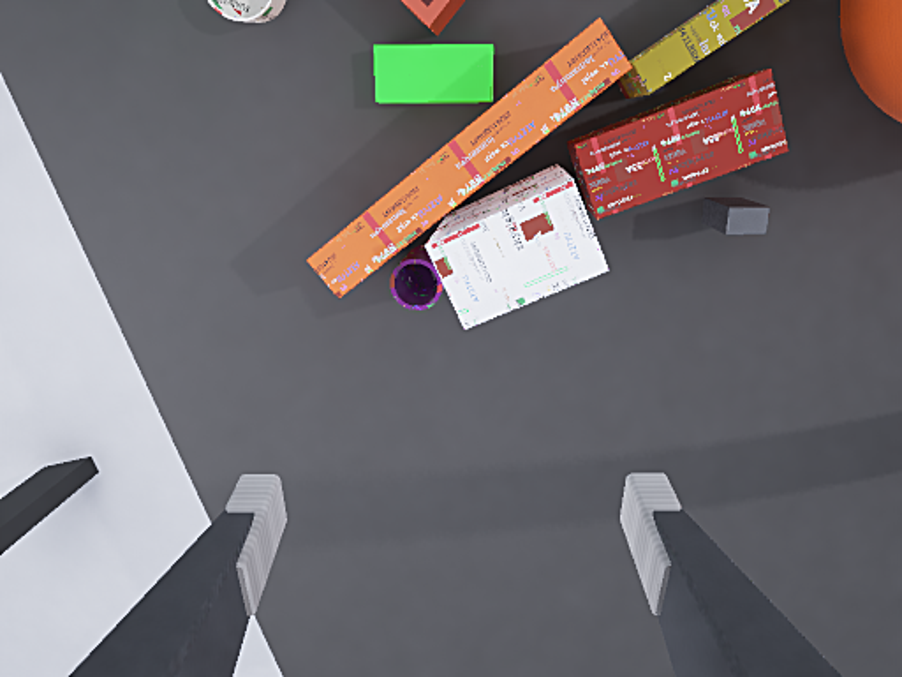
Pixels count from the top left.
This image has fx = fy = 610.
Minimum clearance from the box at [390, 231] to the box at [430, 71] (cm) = 0.6
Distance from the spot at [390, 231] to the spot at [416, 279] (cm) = 11.5
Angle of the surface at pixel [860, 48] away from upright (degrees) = 8
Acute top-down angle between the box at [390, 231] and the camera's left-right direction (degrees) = 38
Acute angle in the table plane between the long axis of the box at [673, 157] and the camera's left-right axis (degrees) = 21
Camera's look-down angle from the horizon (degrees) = 70
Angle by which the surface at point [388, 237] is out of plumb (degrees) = 90
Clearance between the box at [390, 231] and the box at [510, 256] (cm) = 0.5
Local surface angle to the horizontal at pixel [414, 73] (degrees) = 0
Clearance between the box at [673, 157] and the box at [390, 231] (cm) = 1.9
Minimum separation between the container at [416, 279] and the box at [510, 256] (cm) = 1.6
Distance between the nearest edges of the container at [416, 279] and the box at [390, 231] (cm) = 1.0
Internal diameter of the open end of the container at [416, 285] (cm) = 3.5
